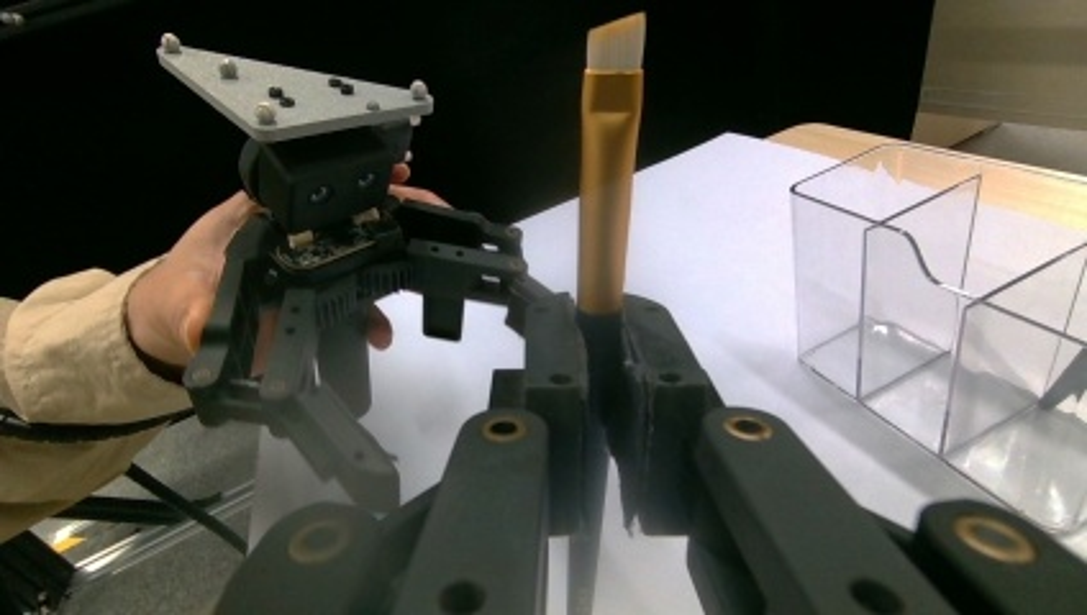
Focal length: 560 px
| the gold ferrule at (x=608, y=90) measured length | 37 mm. |
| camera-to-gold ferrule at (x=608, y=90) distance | 79 mm. |
